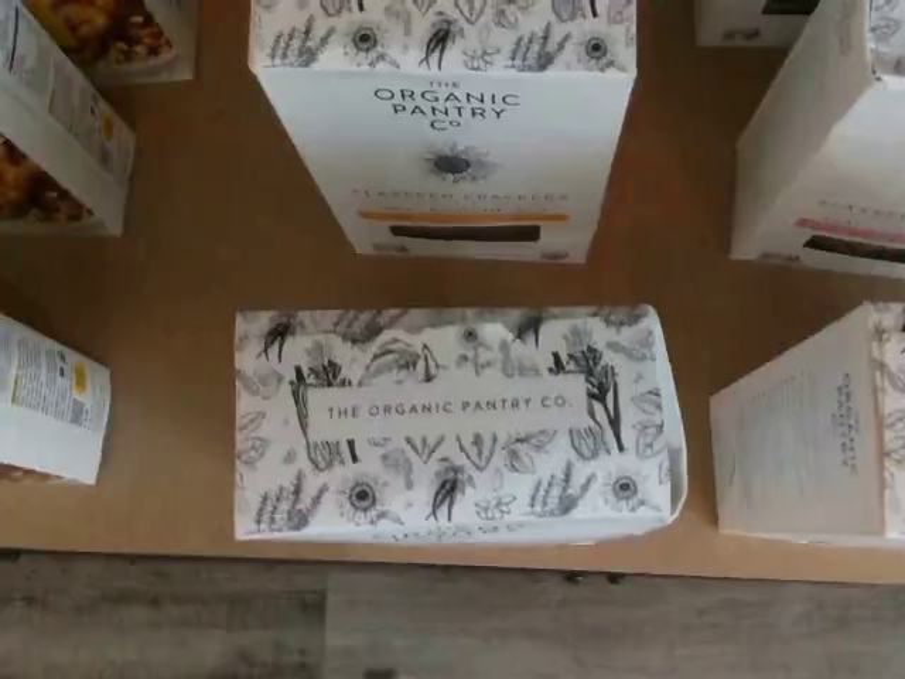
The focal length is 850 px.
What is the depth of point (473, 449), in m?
0.23
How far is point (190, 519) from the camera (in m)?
0.41
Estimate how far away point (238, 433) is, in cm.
23.8
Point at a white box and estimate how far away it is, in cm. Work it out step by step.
Location: (454, 126)
Edges: (287, 130), (620, 130)
Size in pixels = 620 - 287 = 333 px
Physical size ≈ 11.7 cm
Distance from the camera = focal length × physical size / size in pixels = 850 × 11.7 / 333 = 29.9 cm
